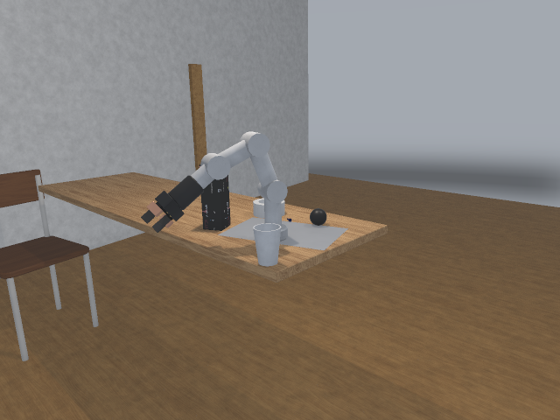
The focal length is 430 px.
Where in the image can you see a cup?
(267, 243)

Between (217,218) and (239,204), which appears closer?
(217,218)

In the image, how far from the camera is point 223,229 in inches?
55.03

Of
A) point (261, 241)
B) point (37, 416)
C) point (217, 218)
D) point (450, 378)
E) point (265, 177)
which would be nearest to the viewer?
point (261, 241)

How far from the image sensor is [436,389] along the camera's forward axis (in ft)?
5.996

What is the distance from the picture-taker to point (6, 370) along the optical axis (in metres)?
2.016

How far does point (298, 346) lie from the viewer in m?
2.161

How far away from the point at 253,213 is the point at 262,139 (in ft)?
1.487

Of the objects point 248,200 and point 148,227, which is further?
point 248,200

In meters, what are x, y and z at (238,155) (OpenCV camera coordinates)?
(-0.114, -0.151, 1.185)

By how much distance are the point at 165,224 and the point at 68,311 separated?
1.766 m

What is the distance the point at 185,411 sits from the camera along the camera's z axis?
5.669 feet

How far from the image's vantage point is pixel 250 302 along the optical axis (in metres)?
2.643

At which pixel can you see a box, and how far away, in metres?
[216, 205], 1.370 metres

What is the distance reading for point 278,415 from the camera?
1699 mm

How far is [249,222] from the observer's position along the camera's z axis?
1.473m

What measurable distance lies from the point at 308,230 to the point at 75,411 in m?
1.240

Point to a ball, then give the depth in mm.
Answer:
[318, 216], 1393 mm

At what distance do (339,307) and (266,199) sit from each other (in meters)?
1.483

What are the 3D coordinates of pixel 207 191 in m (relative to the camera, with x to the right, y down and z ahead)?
(-0.229, -0.060, 1.367)
